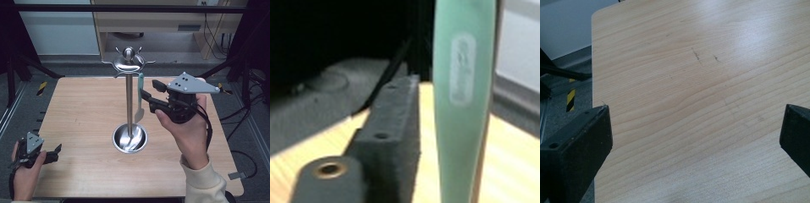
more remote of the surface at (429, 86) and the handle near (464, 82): The surface at (429, 86).
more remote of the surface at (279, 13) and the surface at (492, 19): The surface at (279, 13).
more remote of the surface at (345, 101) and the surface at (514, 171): The surface at (345, 101).
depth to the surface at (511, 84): 69.9 inches.
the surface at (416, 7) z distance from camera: 63.1 inches.
